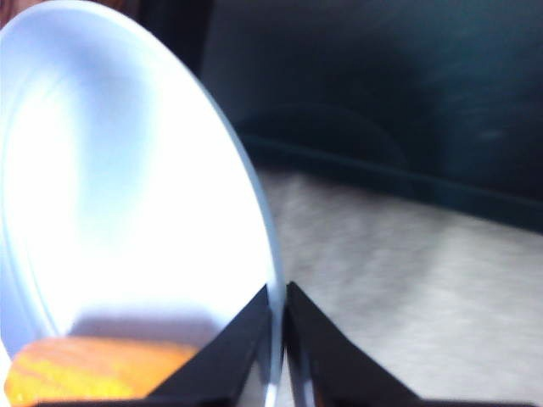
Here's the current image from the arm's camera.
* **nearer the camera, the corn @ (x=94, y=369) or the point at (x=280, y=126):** corn @ (x=94, y=369)
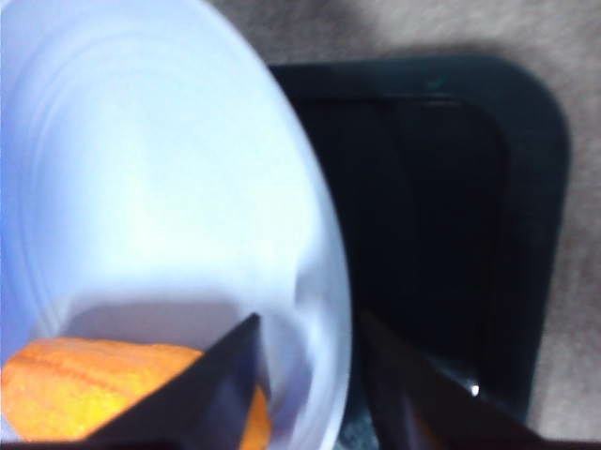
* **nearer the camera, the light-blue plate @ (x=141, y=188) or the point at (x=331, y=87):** point at (x=331, y=87)
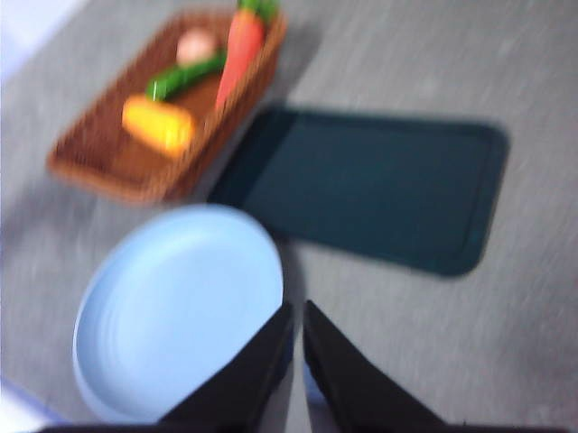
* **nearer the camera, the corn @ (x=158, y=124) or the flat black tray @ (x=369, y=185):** flat black tray
